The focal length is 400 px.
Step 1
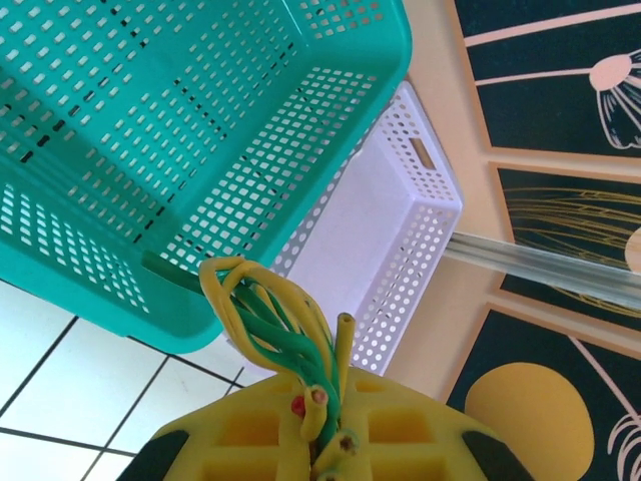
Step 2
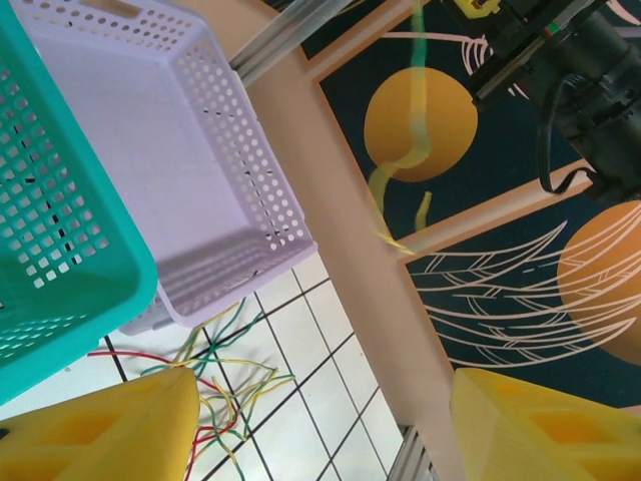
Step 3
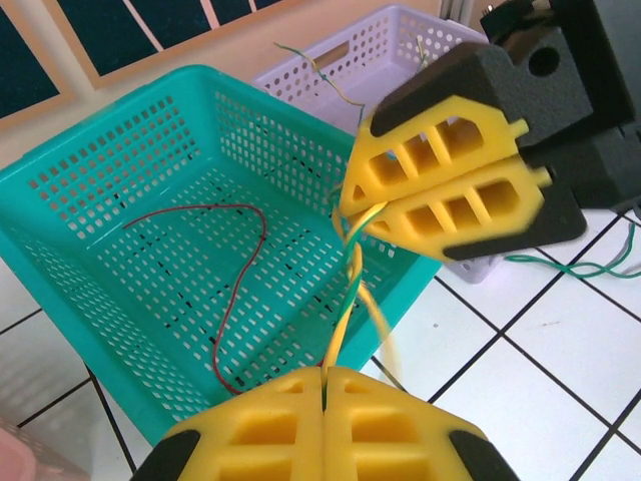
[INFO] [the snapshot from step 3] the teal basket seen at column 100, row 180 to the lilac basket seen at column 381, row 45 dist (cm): 41.0
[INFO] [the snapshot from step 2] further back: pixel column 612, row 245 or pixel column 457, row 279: pixel column 457, row 279
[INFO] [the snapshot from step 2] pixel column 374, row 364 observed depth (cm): 72.5
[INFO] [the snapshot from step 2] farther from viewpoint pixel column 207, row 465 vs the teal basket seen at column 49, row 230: pixel column 207, row 465
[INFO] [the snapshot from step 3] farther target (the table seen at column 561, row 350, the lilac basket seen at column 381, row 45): lilac basket
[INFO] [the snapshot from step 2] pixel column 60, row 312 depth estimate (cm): 26.3
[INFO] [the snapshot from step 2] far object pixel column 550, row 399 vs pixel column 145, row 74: pixel column 145, row 74
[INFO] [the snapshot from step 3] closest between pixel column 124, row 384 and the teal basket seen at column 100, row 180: pixel column 124, row 384
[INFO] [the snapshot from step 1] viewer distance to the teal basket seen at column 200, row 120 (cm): 35.3
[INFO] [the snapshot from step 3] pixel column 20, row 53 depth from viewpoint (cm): 36.6
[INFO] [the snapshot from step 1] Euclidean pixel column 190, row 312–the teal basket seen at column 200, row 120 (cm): 17.1
